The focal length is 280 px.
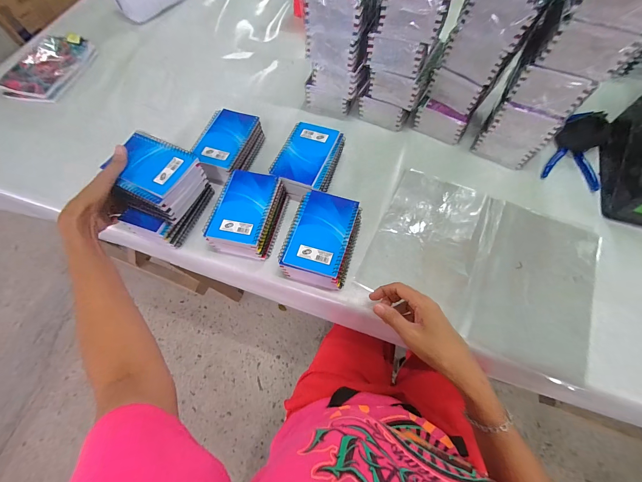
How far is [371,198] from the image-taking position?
0.51m

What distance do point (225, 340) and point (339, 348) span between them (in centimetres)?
74.3

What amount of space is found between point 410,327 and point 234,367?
0.98 meters

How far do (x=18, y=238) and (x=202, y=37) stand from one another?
4.270 feet

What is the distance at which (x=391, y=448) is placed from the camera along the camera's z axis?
0.814ft

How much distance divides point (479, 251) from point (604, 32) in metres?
0.30

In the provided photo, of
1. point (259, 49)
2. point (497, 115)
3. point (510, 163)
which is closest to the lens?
point (497, 115)

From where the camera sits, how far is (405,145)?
553 millimetres

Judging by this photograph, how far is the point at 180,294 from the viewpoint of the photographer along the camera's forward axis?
122.1 centimetres

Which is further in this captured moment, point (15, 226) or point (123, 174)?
point (15, 226)

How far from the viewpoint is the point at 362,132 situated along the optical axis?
58.1 cm

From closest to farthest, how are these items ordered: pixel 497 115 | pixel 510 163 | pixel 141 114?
pixel 497 115, pixel 510 163, pixel 141 114

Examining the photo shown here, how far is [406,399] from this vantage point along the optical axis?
496 millimetres

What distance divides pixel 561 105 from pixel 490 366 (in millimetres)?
386

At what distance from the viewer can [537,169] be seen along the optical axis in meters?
0.51

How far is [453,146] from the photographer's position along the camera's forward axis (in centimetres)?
54.5

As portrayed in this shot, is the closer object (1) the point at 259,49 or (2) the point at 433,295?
(2) the point at 433,295

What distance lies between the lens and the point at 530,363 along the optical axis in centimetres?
38.1

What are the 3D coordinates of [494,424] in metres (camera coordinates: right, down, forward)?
(0.174, 0.183, 0.282)

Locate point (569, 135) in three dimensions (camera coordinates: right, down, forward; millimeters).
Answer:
(459, -194, 518)

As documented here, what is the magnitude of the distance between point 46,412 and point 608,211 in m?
1.74

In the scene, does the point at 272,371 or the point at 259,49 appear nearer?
the point at 259,49

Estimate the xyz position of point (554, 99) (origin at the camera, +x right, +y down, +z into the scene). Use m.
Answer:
(0.336, -0.203, 0.404)
